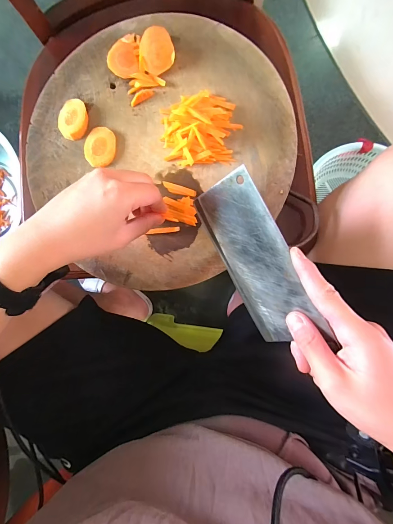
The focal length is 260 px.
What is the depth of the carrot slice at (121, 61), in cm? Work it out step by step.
Edges: (123, 40), (123, 79)
Actual size ≈ 4.9 cm
Size in the image = 79 - 40 = 39 px
Distance = focal length · actual size / size in the image = 260 · 4.9 / 39 = 32.7 cm
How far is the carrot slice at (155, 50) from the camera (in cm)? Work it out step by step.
Edges: (157, 25), (157, 76)
Actual size ≈ 6.1 cm
Size in the image = 76 - 25 = 51 px
Distance = focal length · actual size / size in the image = 260 · 6.1 / 51 = 31.1 cm
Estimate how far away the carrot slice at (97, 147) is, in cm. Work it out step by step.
Edges: (100, 126), (100, 168)
Actual size ≈ 5.4 cm
Size in the image = 168 - 126 = 42 px
Distance = focal length · actual size / size in the image = 260 · 5.4 / 42 = 33.4 cm
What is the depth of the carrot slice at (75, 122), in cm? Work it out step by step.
Edges: (73, 98), (73, 140)
Actual size ≈ 5.6 cm
Size in the image = 140 - 98 = 42 px
Distance = focal length · actual size / size in the image = 260 · 5.6 / 42 = 34.7 cm
